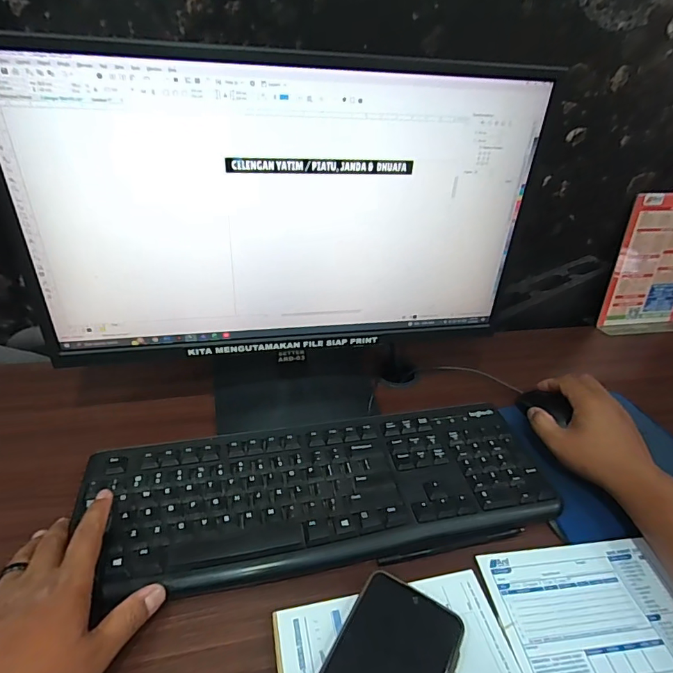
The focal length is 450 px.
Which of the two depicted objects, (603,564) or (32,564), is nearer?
(32,564)

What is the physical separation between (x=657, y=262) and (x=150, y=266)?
73.7 cm

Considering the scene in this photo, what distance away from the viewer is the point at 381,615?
1.095 ft

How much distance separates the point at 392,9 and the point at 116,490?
1.796 feet

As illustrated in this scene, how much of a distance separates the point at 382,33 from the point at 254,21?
133 mm

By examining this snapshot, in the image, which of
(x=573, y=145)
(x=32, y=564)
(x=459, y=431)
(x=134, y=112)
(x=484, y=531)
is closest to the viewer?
(x=32, y=564)

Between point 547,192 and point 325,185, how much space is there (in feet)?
1.198

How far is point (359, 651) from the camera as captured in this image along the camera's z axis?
12.37 inches

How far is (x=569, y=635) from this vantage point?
0.342 metres

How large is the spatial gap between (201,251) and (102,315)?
11.9 centimetres

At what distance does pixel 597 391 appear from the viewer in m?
0.476

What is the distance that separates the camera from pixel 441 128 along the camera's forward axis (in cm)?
42.0

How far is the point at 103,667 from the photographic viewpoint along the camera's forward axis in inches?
11.38

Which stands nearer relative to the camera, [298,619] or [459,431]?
[298,619]

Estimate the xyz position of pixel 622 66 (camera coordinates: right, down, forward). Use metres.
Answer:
(0.345, -0.325, 0.540)

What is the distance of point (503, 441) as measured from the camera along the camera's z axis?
1.571 feet

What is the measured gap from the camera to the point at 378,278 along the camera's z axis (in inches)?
19.36

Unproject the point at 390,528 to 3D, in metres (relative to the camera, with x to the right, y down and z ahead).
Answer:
(0.048, 0.170, 0.397)

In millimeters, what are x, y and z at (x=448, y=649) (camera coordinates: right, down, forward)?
(79, 222, 317)

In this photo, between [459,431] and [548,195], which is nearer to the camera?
[459,431]

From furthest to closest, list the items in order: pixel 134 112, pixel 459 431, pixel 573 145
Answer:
pixel 573 145
pixel 459 431
pixel 134 112

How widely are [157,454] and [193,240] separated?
8.44 inches

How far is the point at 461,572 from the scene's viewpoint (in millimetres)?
374
